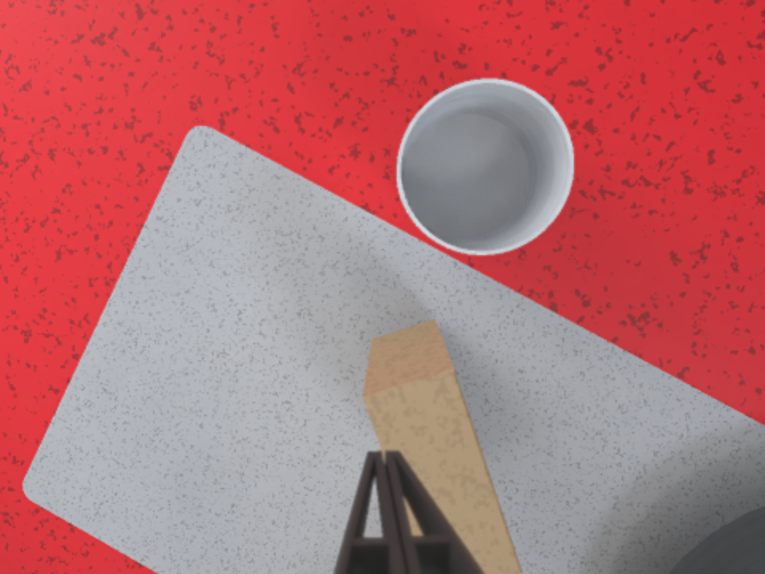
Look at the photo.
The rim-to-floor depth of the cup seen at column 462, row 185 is 5 centimeters.
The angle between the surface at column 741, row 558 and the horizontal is 27 degrees.
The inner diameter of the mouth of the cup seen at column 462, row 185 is 5 centimeters.
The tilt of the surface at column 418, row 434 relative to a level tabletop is 0 degrees.
